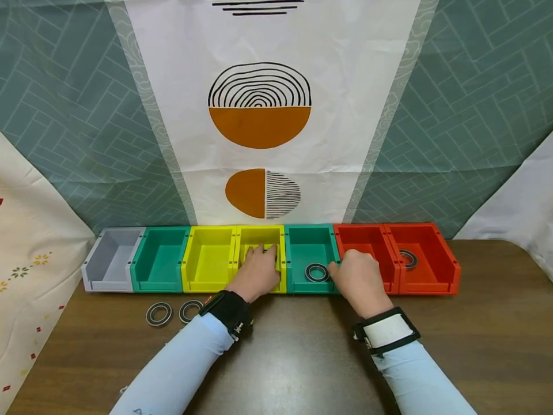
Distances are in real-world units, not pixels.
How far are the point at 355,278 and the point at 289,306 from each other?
17.5cm

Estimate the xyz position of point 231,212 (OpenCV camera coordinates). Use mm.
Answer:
(-99, 11, 586)

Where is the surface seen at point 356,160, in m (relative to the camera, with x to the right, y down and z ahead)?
(0.137, -0.089, 0.485)

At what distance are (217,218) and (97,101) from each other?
0.335 meters

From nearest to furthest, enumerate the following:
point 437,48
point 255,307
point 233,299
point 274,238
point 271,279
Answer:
point 437,48 → point 233,299 → point 271,279 → point 255,307 → point 274,238

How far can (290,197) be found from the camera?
0.550 metres

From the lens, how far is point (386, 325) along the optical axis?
1.284 ft

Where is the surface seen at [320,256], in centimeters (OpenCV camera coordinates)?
(10.0, 12.5, 63.4)

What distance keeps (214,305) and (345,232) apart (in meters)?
0.337

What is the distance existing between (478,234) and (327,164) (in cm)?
42.0

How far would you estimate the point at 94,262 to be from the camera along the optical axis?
1.827ft

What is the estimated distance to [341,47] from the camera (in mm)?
356

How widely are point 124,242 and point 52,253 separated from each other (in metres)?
0.162

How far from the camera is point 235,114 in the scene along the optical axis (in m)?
0.410

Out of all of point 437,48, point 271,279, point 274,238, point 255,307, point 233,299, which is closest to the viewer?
point 437,48

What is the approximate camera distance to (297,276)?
1.948ft

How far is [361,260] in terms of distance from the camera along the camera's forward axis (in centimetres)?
47.2

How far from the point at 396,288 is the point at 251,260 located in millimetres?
281

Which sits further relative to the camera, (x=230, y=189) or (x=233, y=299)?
(x=230, y=189)

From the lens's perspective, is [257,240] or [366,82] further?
[257,240]

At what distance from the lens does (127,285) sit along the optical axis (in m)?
0.532

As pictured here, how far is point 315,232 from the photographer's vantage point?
677mm

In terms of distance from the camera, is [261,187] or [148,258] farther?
[148,258]
